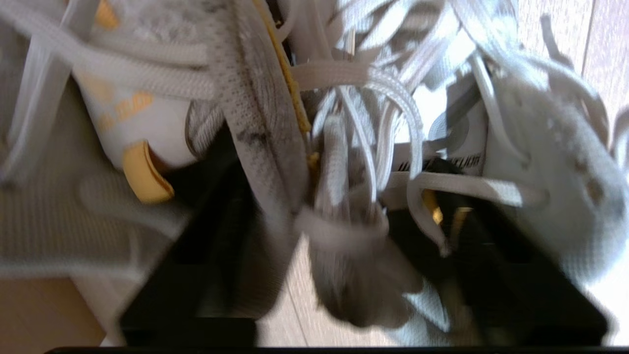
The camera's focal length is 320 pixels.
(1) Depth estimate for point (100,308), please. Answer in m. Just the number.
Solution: 0.268
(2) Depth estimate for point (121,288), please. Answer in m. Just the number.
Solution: 0.255
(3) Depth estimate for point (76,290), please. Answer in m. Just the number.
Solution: 0.261
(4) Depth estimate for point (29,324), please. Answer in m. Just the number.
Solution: 0.224
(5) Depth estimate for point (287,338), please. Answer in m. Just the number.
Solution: 0.281
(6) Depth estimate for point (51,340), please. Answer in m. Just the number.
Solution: 0.237
